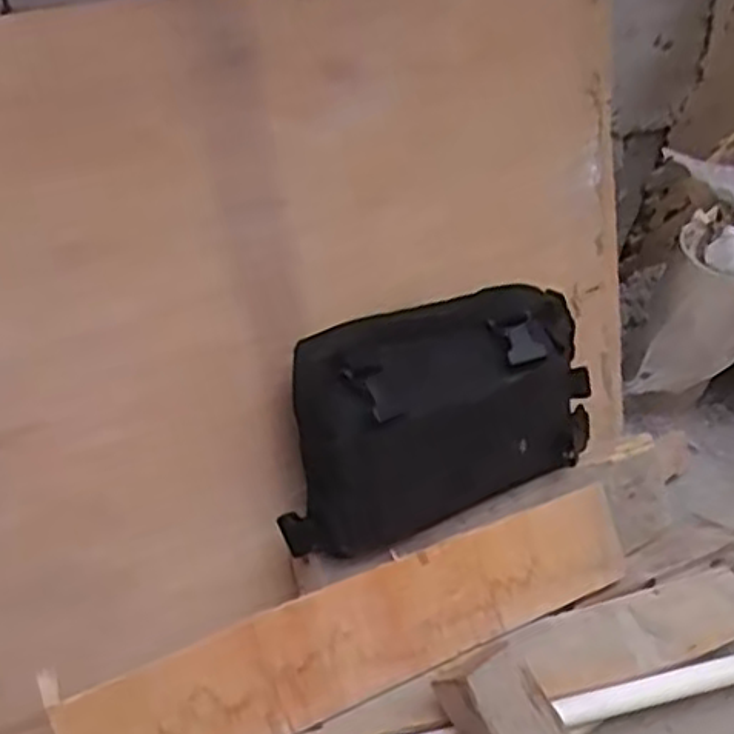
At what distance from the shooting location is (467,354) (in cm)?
68.7

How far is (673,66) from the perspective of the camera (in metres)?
0.878

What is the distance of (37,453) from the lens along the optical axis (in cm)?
60.3

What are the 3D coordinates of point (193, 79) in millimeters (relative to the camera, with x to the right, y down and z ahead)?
(-107, -177, 583)

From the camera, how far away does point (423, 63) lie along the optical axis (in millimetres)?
648

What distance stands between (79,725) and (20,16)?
0.430 meters

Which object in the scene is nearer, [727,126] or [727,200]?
[727,200]

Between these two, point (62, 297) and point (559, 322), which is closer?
point (62, 297)

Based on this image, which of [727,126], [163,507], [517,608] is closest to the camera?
[163,507]

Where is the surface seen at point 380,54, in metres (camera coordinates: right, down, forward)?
(0.009, -0.208, 0.633)

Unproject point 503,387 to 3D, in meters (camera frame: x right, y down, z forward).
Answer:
(0.102, 0.015, 0.686)

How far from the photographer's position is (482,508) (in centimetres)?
73.5

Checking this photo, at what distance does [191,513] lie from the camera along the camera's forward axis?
2.164ft

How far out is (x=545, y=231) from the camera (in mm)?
752

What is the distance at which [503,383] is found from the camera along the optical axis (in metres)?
0.688

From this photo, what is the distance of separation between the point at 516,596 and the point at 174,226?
1.257ft

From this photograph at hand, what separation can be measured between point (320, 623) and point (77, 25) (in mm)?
420

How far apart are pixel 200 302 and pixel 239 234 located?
5.3 centimetres

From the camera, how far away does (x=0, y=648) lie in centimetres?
60.0

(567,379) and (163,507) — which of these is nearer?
(163,507)

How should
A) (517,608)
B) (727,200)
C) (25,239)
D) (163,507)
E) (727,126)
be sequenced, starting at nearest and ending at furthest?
(25,239), (163,507), (517,608), (727,200), (727,126)

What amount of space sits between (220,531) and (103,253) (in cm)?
21.6

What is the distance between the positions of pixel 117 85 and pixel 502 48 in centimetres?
26.8
